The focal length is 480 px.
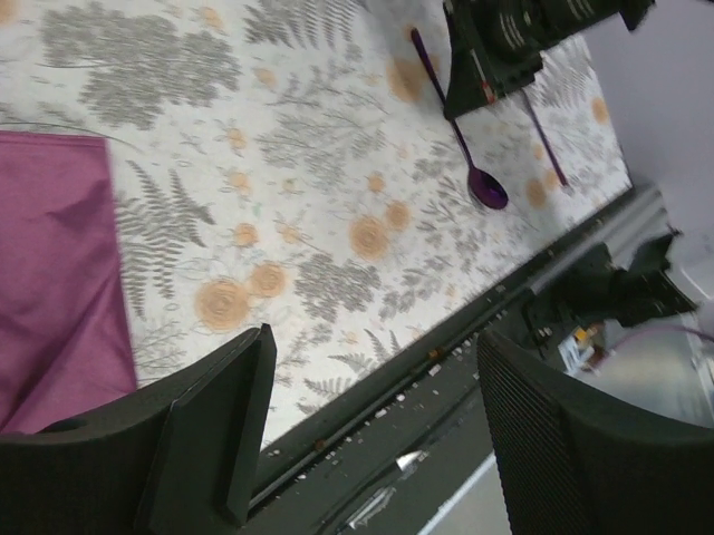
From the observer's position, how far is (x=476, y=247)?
51.7cm

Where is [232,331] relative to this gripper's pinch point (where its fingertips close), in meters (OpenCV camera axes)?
(-0.099, 0.028, 0.218)

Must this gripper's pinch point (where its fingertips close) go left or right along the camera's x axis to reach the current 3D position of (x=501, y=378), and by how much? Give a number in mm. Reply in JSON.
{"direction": "right", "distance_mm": 31}

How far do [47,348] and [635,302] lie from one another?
1.694 ft

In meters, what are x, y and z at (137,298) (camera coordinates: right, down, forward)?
(-0.150, 0.021, 0.335)

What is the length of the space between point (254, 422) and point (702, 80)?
0.802 m

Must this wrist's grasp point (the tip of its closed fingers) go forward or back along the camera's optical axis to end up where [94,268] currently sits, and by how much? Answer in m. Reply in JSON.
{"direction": "forward", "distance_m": 0.161}

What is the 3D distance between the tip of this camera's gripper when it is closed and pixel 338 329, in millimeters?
270

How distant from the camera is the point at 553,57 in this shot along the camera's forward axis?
633mm

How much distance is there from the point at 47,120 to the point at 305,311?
221 millimetres

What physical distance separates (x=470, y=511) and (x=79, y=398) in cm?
37.2

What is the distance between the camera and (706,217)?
729mm

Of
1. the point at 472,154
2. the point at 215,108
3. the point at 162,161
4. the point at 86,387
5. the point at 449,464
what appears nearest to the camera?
the point at 86,387

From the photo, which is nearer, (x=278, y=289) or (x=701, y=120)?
(x=278, y=289)

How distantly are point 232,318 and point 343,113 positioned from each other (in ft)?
0.689

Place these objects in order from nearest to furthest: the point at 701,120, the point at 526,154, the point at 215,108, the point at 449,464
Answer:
the point at 215,108 < the point at 449,464 < the point at 526,154 < the point at 701,120

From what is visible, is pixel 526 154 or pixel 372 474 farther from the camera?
pixel 526 154

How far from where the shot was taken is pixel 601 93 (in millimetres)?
691

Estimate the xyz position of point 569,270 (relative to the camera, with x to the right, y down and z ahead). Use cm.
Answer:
(27.0, 0.4, 59.5)

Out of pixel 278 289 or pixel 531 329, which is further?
pixel 531 329

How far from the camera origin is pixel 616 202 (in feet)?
2.281

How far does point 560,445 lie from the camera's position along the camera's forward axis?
0.258 ft

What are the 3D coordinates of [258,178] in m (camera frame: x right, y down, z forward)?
(-0.079, -0.071, 0.390)

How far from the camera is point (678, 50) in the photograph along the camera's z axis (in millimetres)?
661

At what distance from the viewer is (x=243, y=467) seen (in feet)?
0.390

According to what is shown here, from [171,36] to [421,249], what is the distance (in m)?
0.278

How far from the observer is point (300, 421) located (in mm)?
390
